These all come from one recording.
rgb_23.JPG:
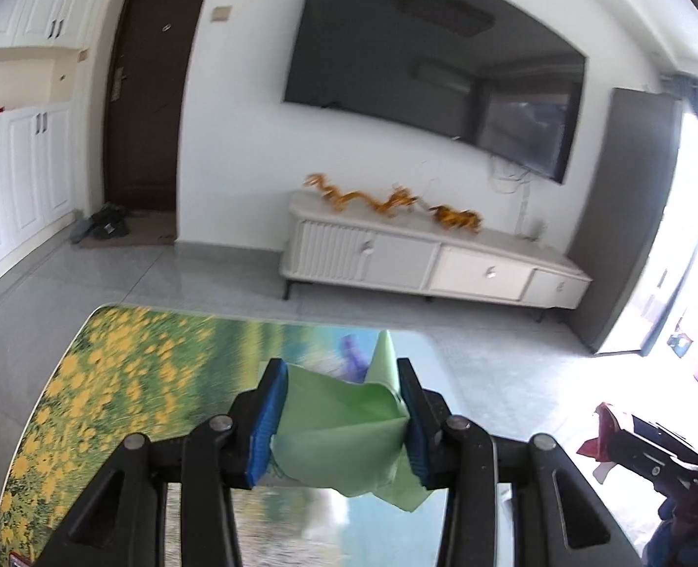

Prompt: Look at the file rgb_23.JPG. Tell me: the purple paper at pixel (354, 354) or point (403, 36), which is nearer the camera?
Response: The purple paper at pixel (354, 354).

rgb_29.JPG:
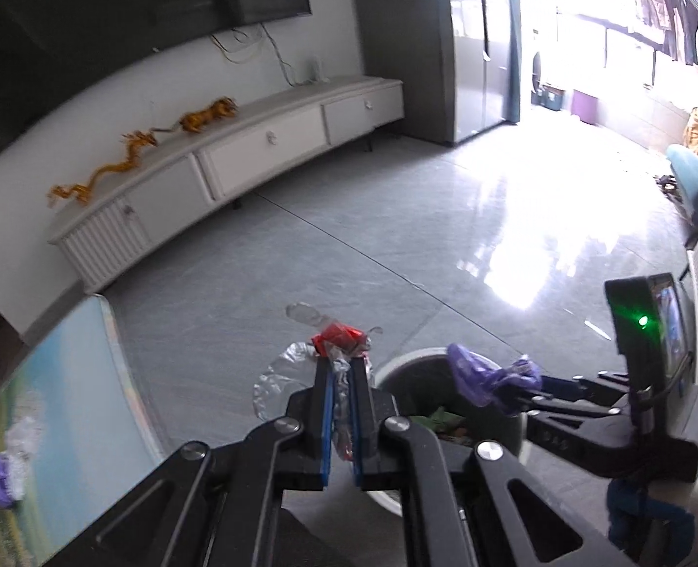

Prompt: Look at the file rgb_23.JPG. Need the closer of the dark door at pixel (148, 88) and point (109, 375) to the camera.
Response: Point (109, 375), by the look of it.

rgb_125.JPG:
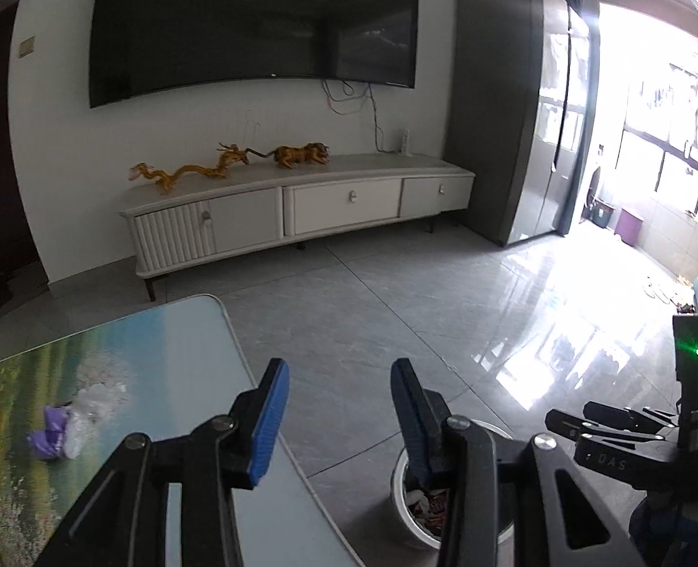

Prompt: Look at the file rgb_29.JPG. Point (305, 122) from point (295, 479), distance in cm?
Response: Around 135 centimetres, point to point.

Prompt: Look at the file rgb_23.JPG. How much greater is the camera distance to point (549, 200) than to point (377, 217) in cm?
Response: Close to 27 centimetres.

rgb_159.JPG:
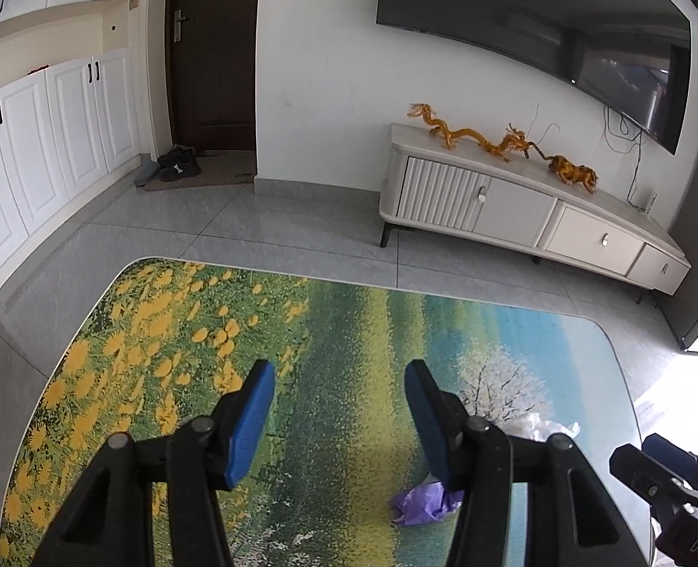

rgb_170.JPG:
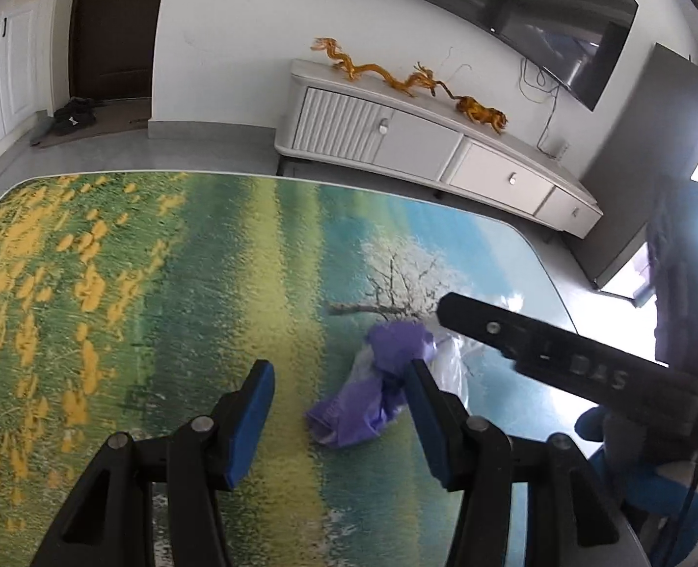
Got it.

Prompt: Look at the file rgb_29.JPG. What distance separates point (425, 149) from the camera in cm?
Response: It's about 152 centimetres away.

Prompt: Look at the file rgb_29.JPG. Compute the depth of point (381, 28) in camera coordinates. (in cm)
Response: The depth is 124 centimetres.

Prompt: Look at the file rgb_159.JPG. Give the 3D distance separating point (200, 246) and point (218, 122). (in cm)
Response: They're about 118 centimetres apart.

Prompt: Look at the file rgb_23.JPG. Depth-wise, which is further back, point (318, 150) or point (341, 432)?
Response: Point (318, 150) is the farther one.

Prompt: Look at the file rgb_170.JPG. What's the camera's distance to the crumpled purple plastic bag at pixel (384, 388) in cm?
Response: 12 centimetres.

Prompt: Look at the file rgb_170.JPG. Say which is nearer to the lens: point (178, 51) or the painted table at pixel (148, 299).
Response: The painted table at pixel (148, 299) is closer to the camera.

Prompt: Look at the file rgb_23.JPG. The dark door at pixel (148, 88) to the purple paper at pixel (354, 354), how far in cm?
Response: Around 221 centimetres.

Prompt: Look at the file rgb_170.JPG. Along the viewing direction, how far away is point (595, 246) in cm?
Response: 138 centimetres or so.

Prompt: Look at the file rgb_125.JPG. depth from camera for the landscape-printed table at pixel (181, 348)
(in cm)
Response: I'd estimate 31 centimetres.

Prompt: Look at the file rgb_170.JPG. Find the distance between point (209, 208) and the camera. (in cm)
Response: About 19 centimetres.

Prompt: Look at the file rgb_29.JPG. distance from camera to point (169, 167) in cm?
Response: Depth: 87 centimetres.

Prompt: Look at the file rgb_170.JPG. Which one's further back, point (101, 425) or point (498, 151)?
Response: That's point (498, 151).

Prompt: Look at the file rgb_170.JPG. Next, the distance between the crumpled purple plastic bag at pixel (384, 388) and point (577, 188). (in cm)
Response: Approximately 166 centimetres.

